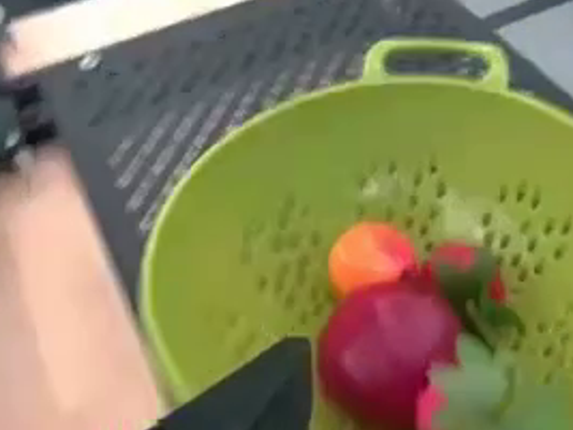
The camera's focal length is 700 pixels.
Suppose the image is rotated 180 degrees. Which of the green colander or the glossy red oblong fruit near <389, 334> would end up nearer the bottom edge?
The green colander
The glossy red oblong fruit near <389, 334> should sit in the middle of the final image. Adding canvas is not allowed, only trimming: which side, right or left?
Left
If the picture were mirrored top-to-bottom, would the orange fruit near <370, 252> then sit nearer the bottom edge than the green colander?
No
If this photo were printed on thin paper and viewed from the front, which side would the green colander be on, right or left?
Right
